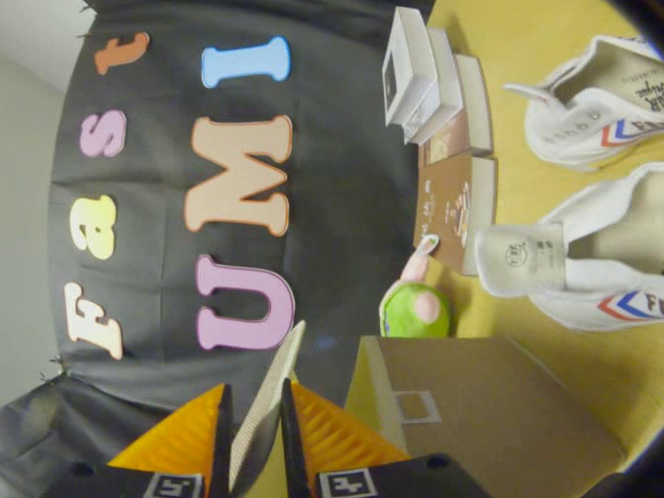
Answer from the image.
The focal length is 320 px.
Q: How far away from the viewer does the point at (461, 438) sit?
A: 15 cm.
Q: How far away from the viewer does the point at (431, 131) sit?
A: 49 cm.
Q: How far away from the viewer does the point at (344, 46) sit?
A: 78 cm.
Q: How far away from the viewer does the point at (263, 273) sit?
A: 85 cm.
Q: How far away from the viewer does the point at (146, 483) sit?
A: 5 cm.
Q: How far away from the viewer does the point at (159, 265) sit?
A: 85 cm.
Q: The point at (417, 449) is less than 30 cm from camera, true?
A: Yes.
